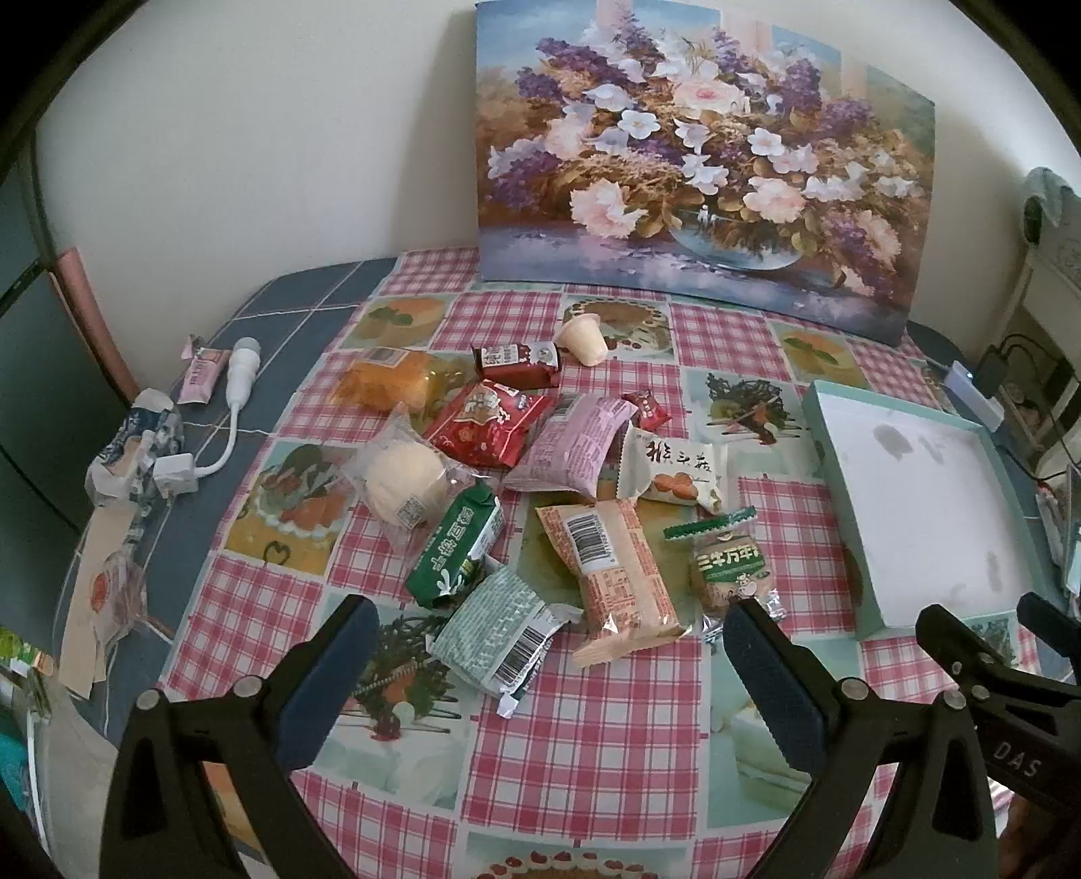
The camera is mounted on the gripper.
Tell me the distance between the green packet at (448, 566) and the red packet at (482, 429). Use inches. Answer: Around 4.2 in, point to point.
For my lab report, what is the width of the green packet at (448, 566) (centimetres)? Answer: 3.3 cm, roughly.
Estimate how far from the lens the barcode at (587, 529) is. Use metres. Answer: It's about 0.239 m away.
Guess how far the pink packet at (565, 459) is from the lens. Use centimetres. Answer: About 26.4 cm.
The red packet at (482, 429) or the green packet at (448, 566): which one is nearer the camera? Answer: The green packet.
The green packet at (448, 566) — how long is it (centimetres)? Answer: around 7.5 cm
